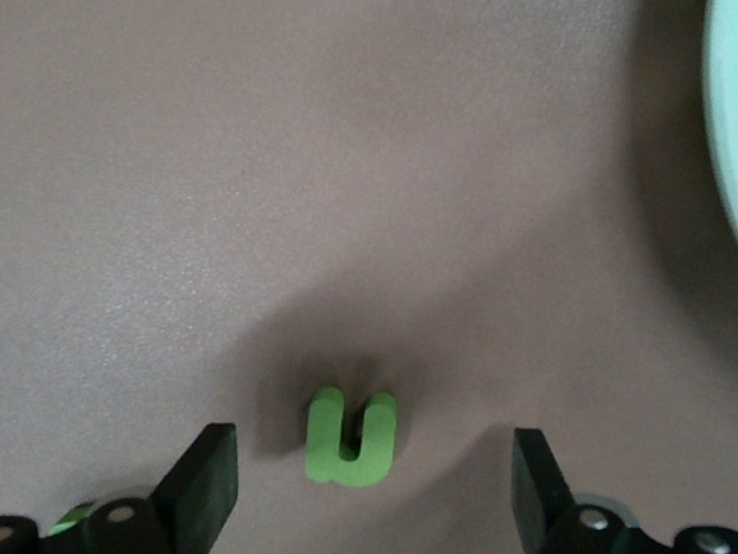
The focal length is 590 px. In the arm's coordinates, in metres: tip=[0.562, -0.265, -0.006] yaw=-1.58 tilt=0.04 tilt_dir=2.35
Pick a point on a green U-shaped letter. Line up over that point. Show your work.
Green U-shaped letter: at (337, 463)
Spot straight below the gripper: (374, 465)
Error right in the image ≈ -0.009 m
Error up in the image ≈ 0.006 m
Image right, in the arm's axes = (cos(yaw), sin(yaw)) = (cos(-1.58), sin(-1.58)) = (-0.009, -1.000)
Image up, in the arm's axes = (-sin(yaw), cos(yaw)) = (1.000, -0.009)
Move = error right × image right + error up × image up = -0.009 × (-0.009, -1.000) + 0.006 × (1.000, -0.009) = (0.006, 0.009) m
Target = tip + move = (0.562, -0.265) + (0.006, 0.009) = (0.568, -0.256) m
Length of the move = √(0.006² + 0.009²) = 0.011 m
Already lined up (within 0.02 m)? 0.011 < 0.02, so yes
